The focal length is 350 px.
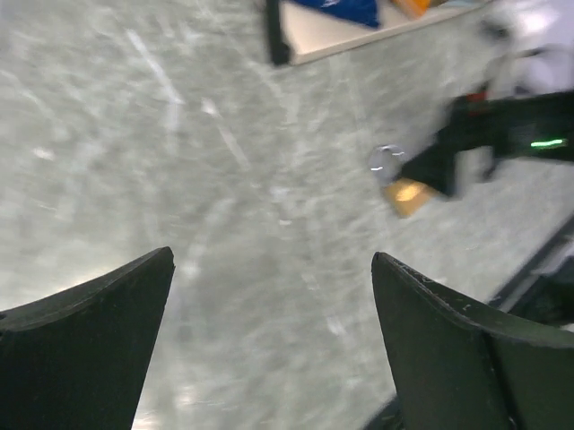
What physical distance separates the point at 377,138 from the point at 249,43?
8.45 inches

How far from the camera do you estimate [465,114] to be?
0.984ft

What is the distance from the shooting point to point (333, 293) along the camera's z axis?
427 millimetres

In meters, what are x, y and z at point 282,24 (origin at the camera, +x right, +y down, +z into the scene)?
(-0.004, -0.236, 0.427)

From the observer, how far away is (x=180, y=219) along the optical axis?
376 mm

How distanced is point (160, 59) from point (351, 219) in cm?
29.9

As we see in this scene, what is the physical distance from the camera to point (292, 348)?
395 mm

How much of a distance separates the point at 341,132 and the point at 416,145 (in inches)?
5.12

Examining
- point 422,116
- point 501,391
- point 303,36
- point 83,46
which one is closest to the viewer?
point 501,391

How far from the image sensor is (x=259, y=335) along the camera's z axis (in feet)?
1.26

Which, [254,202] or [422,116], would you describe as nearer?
[254,202]

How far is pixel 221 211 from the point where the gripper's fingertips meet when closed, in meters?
0.26

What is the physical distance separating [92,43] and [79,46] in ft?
0.04

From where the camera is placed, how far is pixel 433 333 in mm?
88

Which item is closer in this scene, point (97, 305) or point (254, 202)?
point (97, 305)

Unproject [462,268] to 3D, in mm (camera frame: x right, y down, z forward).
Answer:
(259, 75, 512)

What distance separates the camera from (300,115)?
1.505 ft

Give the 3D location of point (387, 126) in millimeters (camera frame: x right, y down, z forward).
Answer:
(149, -132, 511)

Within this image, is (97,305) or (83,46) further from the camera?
(83,46)

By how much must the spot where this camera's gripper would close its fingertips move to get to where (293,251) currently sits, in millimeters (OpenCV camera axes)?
(15, 23, 269)

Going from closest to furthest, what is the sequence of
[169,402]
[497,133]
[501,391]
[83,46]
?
[501,391] < [497,133] < [169,402] < [83,46]

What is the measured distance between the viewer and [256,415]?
14.46 inches

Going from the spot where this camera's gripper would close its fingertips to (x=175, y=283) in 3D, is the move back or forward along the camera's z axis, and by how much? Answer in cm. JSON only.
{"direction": "forward", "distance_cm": 21.3}

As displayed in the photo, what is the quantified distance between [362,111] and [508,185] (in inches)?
11.70

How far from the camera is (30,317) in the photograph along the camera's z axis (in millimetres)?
76

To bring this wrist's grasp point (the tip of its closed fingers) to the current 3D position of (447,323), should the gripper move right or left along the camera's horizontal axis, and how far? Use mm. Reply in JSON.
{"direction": "right", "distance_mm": 43}

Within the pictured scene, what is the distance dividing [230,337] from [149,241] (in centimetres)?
13.2
